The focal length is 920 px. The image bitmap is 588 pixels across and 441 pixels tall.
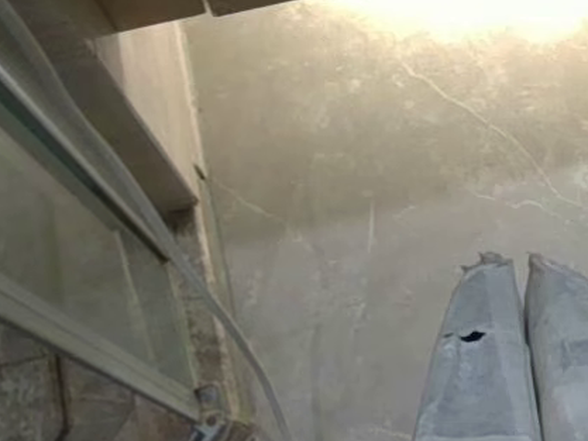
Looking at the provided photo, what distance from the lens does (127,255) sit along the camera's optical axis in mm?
637

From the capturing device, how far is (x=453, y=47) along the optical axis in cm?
78.6

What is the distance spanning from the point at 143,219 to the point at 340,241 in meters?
0.158

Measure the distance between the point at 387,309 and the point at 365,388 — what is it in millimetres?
65

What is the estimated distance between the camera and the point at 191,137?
0.757 metres

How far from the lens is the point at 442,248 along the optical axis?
723 mm

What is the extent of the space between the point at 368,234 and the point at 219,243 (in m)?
0.119

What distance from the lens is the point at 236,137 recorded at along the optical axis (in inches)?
31.10

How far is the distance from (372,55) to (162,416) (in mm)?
347

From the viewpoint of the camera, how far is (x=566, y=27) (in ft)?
2.540

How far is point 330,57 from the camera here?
80.2 cm

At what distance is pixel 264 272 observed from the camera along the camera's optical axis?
29.18 inches

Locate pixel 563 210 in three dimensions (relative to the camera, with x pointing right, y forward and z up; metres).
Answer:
(0.216, 0.717, 0.009)

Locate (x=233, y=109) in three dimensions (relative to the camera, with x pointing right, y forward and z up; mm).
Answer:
(-47, 800, 91)

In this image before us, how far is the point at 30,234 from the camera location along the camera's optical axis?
18.23 inches

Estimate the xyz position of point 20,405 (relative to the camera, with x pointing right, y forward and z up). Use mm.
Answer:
(-202, 711, -140)
